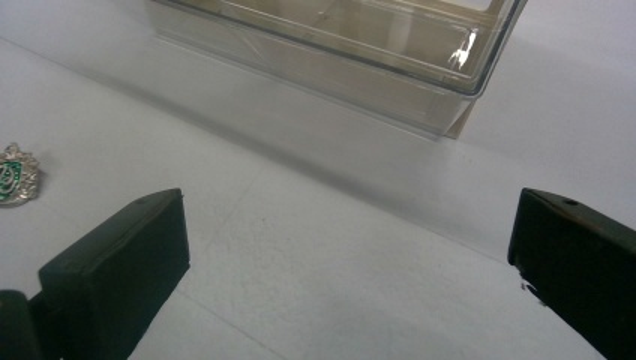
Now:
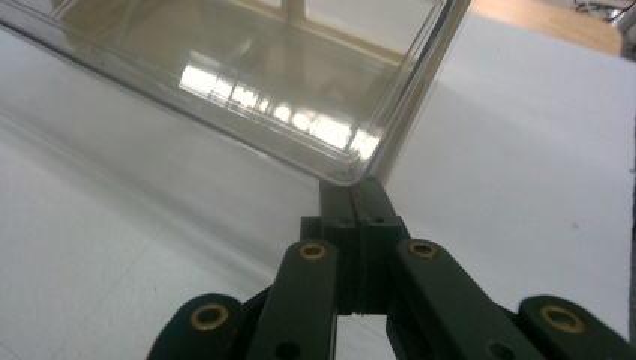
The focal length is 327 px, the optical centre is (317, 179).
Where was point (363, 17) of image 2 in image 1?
out of view
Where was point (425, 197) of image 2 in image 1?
[501, 133]
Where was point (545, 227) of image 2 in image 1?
[626, 154]
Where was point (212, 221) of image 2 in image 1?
[305, 161]
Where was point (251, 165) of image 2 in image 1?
[332, 113]
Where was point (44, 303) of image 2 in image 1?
hidden
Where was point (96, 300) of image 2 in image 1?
[214, 230]
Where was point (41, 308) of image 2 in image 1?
hidden
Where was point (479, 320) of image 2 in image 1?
on the gripper
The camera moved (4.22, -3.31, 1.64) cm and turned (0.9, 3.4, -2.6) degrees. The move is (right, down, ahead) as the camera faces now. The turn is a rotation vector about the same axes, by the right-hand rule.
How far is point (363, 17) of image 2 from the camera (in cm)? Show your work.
Match in image 1: out of view, so can't triangulate
Depth by eye ≈ 29.1 cm
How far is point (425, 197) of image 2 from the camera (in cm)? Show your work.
Match in image 1: (501, 133)
Lens distortion: small
Corrected for the turn = (501, 133) rotated by (-0.9, -3.4, 2.6) degrees = (478, 147)
Parallax in x = 478 - 425 = 53 px
Pixels from centre = 478 - 317 = 161 px
Depth = (focal length * move right - pixels from centre * move ahead) / parallax = (327 * 4.22 - 161 * 1.64) / 53 = (1379.94 - 264.04) / 53 = 1115.9 / 53 = 21.1 cm
